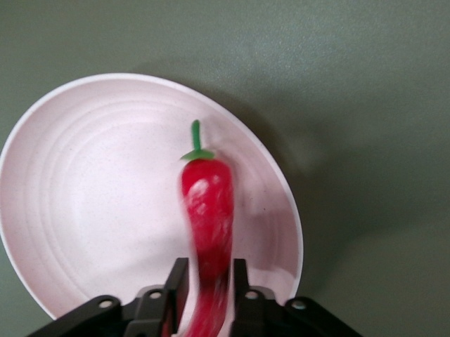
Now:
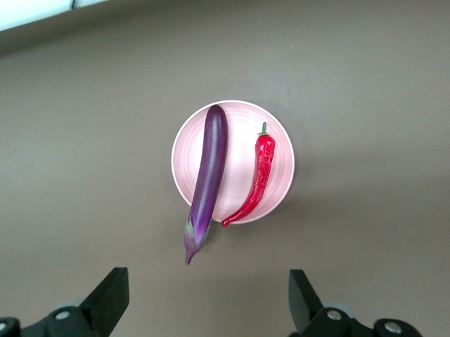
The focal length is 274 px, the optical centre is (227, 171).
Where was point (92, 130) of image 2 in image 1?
out of view
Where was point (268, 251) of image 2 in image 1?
out of view
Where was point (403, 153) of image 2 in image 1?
out of view
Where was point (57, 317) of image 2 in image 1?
on the gripper
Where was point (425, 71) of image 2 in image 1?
out of view
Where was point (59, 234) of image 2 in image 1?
out of view
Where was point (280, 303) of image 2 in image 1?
out of view
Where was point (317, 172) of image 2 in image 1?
[368, 212]
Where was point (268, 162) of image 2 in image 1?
[227, 227]
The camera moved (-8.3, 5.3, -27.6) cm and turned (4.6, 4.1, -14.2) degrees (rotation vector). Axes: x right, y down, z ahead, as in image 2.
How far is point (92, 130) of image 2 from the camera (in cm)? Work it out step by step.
In image 1: out of view, so can't triangulate
Depth ≈ 48.9 cm
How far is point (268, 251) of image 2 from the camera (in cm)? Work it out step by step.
In image 1: out of view, so can't triangulate
Depth ≈ 46.8 cm
